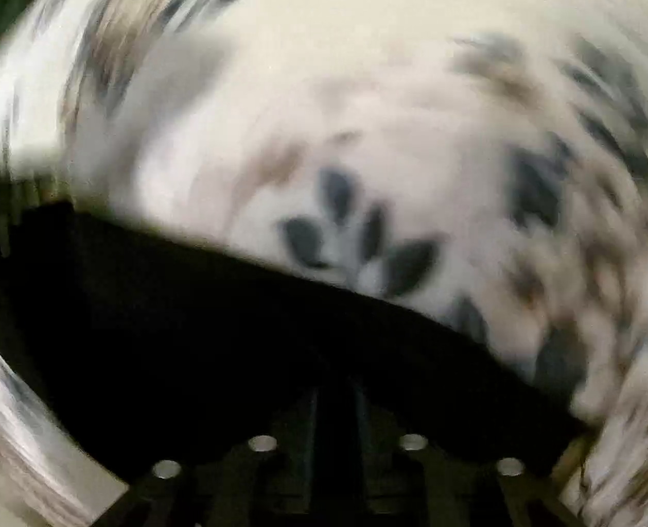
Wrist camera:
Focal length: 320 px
The range from the camera to pixel <588, 266> is 13.8 cm.
Measured from the camera, pixel <538, 345> is 14.7 cm away.
Looking through the camera, pixel <179, 184> is about 18.8 cm away.
